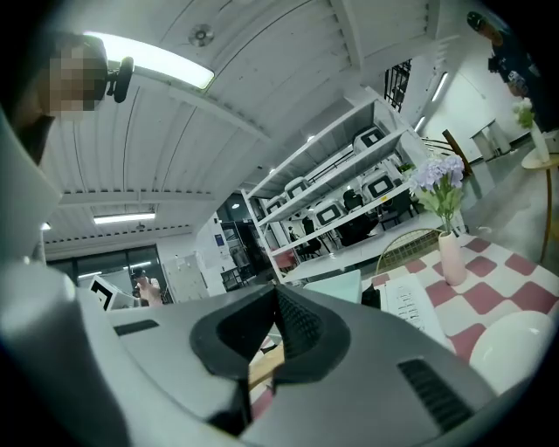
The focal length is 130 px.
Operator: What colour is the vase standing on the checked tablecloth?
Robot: Pale pink
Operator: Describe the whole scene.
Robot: A grey gripper with dark jaws fills the lower part of a tilted fisheye view, next to a table with a checked cloth, a white keyboard, a white plate and a vase of purple flowers. Behind it are white shelves holding several similar grey and white items, under a ribbed white ceiling with bright strip lights. People are partly visible near the upper left and upper right edges.
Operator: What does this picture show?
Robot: A tilted wide-angle view past a grey gripper, showing a checked tabletop with a vase of flowers in a large white room with shelving.
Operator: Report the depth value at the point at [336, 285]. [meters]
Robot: 0.29 m
